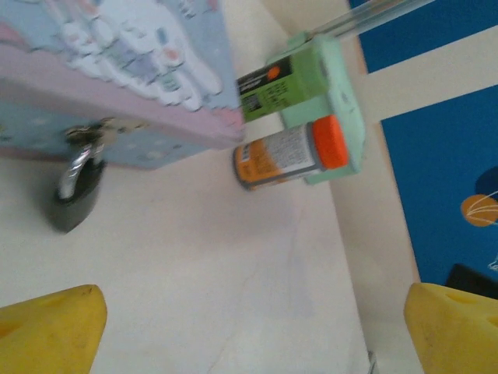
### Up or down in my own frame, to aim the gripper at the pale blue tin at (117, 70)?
It's up in the gripper's frame.

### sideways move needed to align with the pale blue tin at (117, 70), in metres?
0.052 metres left, roughly.

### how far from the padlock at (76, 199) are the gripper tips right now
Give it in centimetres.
Roughly 9.6 centimetres.

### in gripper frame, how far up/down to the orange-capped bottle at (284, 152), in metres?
Go 0.031 metres down.

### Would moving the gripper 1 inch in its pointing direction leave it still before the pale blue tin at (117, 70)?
Yes.

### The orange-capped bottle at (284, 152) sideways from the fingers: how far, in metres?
For the orange-capped bottle at (284, 152): 0.029 metres right.

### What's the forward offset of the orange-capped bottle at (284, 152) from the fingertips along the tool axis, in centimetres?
21.1 centimetres from the fingertips.

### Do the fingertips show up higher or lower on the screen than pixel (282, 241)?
In the image, the fingertips appear lower than pixel (282, 241).

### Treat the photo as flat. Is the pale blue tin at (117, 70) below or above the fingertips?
In the photo, the pale blue tin at (117, 70) is above the fingertips.

